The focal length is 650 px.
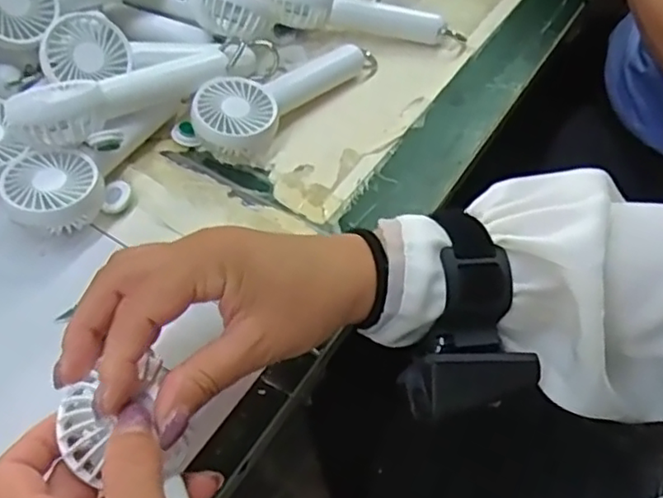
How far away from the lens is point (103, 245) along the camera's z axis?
40.8 cm

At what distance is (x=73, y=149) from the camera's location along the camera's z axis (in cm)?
40.7

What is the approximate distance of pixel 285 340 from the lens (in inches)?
11.14

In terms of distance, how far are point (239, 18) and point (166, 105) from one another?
0.308 feet

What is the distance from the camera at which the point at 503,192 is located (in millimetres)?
344

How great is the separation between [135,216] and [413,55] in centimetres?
26.4

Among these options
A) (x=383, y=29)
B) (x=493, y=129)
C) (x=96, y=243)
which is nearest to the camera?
(x=96, y=243)

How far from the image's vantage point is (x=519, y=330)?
1.096ft

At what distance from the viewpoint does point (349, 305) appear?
295mm

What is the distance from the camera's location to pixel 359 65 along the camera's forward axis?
504 mm

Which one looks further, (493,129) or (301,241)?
(493,129)

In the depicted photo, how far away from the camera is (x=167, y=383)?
0.885 feet

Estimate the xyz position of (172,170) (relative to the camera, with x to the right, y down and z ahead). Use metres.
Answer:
(-0.109, -0.054, 0.445)

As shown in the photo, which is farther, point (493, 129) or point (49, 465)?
point (493, 129)

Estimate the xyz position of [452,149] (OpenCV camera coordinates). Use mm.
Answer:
(88, -73, 473)

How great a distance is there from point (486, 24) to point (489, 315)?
0.336m

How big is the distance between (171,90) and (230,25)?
81 mm

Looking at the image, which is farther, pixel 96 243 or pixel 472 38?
pixel 472 38

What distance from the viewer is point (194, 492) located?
0.927ft

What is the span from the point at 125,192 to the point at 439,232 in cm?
21.2

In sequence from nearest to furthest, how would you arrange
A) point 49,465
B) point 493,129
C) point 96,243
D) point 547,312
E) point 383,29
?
point 49,465 < point 547,312 < point 96,243 < point 493,129 < point 383,29

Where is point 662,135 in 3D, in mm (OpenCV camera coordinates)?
(298, -102, 581)

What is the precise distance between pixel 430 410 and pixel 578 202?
124 millimetres
